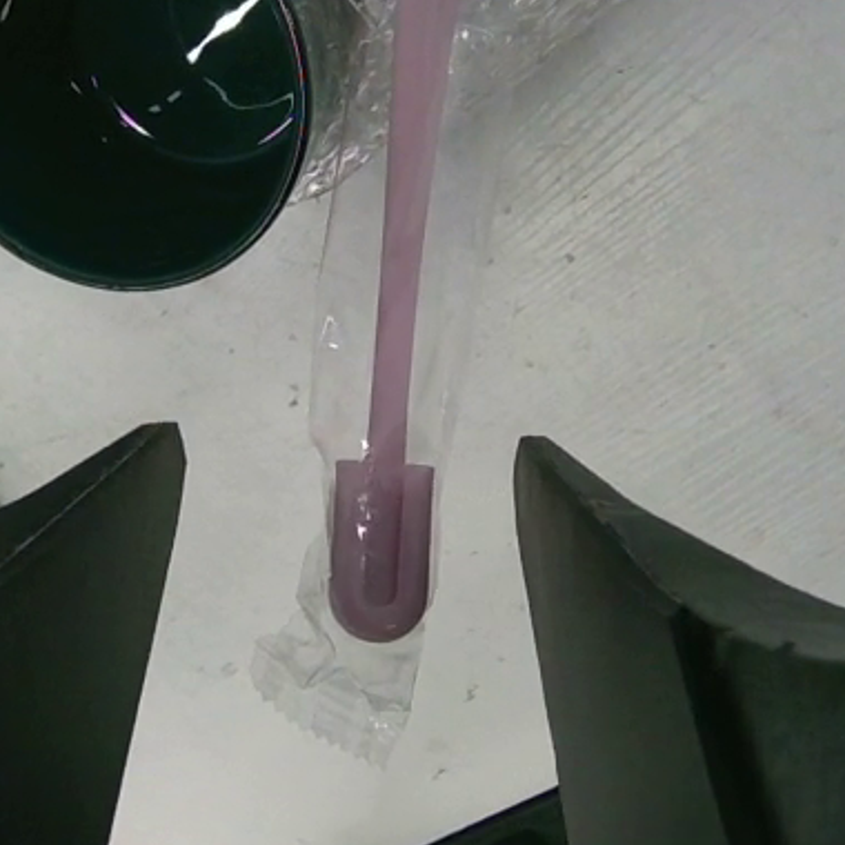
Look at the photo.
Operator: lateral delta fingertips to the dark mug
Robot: Roughly 7.5 centimeters left for the dark mug.
